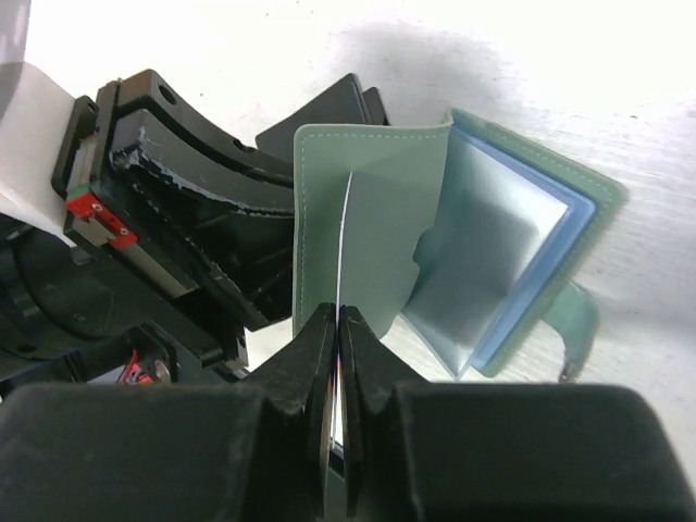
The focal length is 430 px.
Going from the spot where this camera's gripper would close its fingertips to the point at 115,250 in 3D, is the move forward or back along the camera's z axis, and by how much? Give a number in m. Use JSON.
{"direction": "back", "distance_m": 0.025}

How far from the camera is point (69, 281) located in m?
0.145

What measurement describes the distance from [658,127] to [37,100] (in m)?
0.192

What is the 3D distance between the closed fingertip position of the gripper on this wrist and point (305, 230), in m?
0.032

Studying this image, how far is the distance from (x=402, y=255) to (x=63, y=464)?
0.551 feet

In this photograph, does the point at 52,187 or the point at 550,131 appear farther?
the point at 550,131

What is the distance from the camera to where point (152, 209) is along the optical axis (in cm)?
12.7

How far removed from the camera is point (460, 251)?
0.605 ft

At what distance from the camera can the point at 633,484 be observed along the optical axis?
3.0 cm

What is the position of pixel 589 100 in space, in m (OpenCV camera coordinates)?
(0.085, -0.056, 0.148)

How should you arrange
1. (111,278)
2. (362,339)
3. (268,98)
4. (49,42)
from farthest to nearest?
(49,42) → (268,98) → (111,278) → (362,339)

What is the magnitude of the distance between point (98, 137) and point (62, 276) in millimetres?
53

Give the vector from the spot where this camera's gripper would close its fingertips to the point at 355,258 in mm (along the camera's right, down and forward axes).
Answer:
(7, -19, 24)

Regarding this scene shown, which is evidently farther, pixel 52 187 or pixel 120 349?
pixel 120 349

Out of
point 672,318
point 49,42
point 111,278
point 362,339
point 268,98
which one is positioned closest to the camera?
point 362,339

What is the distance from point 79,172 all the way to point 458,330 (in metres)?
0.157

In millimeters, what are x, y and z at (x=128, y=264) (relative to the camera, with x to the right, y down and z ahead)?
(-65, 2, 128)

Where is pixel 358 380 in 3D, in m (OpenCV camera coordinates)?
(0.002, 0.023, 0.082)

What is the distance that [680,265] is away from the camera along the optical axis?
14.5 centimetres

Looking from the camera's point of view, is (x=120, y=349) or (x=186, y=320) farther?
(x=120, y=349)

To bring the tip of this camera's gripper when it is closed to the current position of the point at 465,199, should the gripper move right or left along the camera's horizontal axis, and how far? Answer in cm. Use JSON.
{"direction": "right", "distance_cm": 5.3}

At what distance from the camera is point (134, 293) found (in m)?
0.136

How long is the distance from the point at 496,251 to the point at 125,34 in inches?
13.18

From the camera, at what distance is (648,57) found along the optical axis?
135mm

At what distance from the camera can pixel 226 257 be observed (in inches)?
6.18

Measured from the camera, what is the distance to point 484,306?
0.182m

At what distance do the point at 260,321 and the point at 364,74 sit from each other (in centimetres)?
12.6
